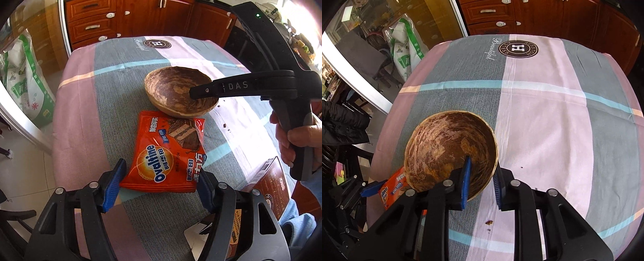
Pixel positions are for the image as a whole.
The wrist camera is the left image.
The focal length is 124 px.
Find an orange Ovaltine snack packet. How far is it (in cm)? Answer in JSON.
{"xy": [167, 154], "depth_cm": 10.3}
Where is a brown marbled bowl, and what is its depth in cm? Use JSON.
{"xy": [174, 94], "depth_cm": 17.8}
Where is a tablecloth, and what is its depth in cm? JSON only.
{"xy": [113, 84], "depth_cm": 18.5}
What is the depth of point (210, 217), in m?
0.10
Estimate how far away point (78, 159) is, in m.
0.12
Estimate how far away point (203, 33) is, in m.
0.91
